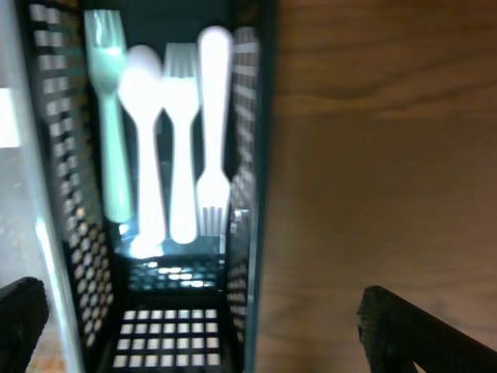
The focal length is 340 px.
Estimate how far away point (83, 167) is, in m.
0.233
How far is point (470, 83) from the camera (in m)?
0.256
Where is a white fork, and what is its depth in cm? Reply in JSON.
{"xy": [215, 39], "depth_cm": 22.9}
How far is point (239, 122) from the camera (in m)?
0.222
